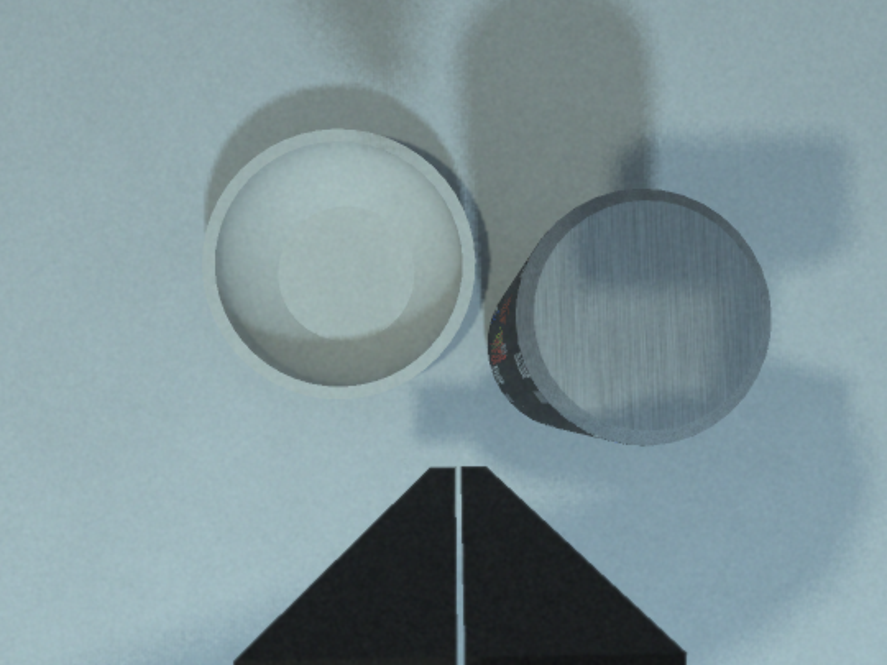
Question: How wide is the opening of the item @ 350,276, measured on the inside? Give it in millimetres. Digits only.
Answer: 88

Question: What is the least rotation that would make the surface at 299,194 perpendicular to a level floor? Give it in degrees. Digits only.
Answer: 50

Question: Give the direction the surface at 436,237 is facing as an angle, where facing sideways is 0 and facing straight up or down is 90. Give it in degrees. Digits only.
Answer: 44

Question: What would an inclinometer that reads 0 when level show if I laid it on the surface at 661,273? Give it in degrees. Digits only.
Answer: 0

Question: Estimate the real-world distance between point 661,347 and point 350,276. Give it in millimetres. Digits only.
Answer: 151

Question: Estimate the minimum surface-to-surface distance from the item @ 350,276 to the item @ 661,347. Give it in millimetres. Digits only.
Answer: 10

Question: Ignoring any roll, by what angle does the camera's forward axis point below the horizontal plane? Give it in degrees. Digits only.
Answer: 85

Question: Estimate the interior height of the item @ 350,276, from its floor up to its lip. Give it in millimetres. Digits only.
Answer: 24

